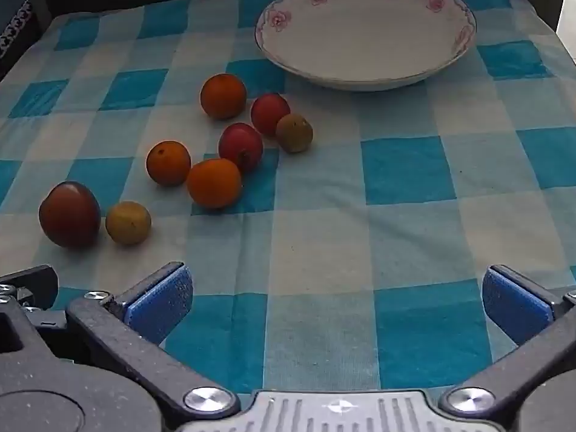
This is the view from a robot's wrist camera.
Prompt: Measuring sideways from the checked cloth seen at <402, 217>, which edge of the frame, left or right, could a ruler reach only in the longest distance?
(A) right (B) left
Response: (B)

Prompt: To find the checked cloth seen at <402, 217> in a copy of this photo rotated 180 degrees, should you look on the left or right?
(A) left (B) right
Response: (A)

